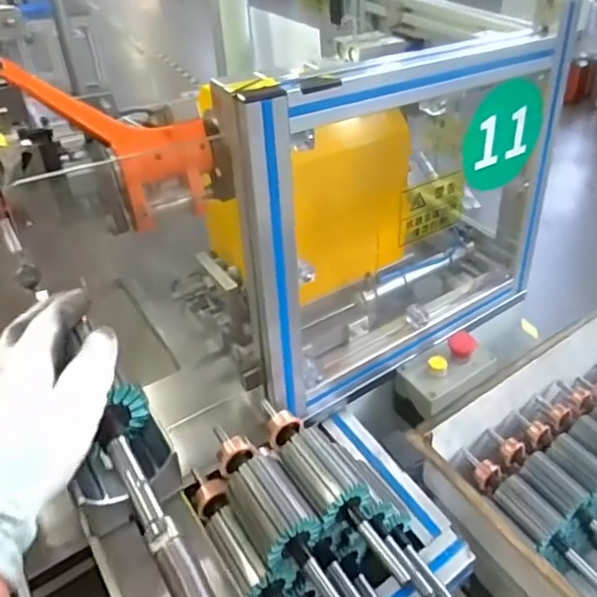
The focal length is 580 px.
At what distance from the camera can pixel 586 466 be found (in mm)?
765

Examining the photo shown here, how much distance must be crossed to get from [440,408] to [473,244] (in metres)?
0.28

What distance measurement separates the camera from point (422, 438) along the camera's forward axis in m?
0.73

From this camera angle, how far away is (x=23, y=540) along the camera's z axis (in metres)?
0.34

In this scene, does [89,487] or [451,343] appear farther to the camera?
[451,343]

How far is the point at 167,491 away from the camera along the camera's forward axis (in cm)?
40.3

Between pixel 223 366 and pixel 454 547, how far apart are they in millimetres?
380

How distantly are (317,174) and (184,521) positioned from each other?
20.78 inches

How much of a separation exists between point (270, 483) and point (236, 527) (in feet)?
0.18

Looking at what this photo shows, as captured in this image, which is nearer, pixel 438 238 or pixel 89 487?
pixel 89 487

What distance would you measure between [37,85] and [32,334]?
35.6cm

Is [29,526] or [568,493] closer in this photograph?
[29,526]

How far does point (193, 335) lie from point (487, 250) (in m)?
0.46

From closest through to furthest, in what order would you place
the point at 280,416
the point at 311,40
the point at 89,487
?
the point at 89,487, the point at 280,416, the point at 311,40

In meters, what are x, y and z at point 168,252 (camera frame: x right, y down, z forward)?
(-0.182, -0.074, 0.903)

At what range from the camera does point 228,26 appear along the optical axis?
48.60 inches

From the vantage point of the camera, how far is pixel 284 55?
4.141 feet

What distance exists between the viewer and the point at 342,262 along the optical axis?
34.20 inches

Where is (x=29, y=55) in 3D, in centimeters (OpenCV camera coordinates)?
(-65.1, -61.1, 150.7)

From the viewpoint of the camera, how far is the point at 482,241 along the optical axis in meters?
0.89

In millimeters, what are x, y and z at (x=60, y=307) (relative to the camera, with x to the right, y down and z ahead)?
(-148, 2, 412)

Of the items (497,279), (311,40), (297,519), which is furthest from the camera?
(311,40)

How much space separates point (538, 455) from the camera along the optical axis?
30.60 inches
